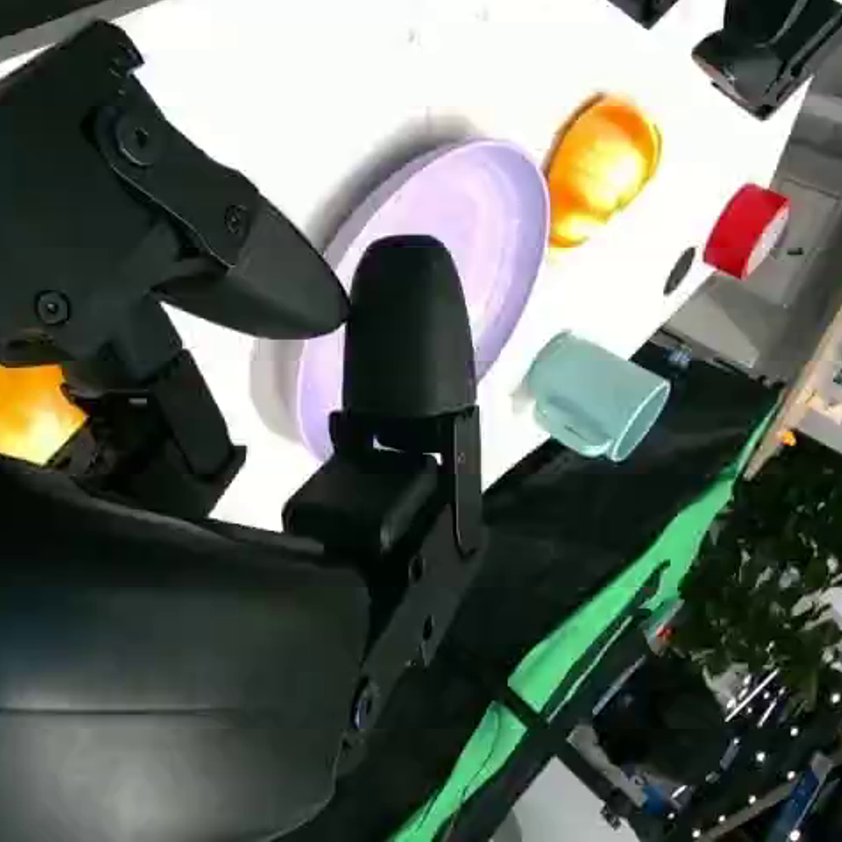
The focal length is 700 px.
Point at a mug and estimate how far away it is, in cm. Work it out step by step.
Position in the image: (598, 404)
Endpoints: (529, 370), (648, 429)
Apparent span = √((648 − 529)² + (429 − 370)²) = 133 px
Actual span ≈ 11.0 cm
Distance from the camera = focal length × actual span / apparent span = 700 × 11.0 / 133 = 57.9 cm
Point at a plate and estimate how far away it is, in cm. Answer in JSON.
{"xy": [476, 195], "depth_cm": 36.7}
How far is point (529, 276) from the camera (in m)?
0.423
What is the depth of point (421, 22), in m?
0.285
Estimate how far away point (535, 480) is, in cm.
106.9
